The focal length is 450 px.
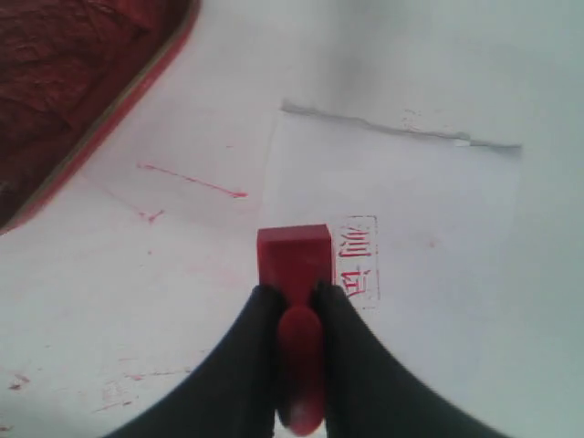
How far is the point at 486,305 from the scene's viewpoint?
201mm

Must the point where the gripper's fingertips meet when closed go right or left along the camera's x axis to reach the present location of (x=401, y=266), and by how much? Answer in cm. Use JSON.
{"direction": "right", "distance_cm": 4.7}

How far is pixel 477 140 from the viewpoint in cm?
19.9

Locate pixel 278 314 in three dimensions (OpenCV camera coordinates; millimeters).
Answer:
(-3, 27, 104)

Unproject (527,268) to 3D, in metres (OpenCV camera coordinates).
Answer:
(0.107, 0.032, 0.204)

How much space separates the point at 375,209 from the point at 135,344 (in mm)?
112

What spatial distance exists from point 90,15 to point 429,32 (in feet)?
0.444

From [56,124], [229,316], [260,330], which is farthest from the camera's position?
[229,316]

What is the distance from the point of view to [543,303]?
206mm

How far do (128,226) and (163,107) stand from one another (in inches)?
1.93

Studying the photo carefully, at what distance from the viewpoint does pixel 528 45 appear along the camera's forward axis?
7.93 inches

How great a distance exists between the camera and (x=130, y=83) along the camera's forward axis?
0.538 feet

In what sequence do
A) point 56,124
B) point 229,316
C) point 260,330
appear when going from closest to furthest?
point 260,330 → point 56,124 → point 229,316

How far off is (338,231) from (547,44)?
4.96 inches

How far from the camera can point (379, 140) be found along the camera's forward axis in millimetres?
192

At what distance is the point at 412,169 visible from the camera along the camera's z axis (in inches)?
7.65

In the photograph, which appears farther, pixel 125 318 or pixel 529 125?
pixel 529 125

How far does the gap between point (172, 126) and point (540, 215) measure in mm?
166

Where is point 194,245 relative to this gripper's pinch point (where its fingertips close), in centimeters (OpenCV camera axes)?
(-4.0, -1.3, 6.1)

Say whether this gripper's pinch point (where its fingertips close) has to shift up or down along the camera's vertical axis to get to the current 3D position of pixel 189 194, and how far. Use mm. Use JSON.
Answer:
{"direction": "up", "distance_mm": 33}

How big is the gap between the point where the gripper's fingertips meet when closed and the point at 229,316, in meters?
0.071

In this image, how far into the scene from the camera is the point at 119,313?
178mm

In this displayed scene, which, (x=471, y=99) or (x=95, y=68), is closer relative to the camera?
(x=95, y=68)

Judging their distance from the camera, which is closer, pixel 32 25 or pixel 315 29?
pixel 32 25

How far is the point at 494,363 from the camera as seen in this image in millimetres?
203

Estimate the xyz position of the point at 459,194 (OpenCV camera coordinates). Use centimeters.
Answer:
(7.4, -0.2, 19.8)

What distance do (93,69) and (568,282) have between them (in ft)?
0.726
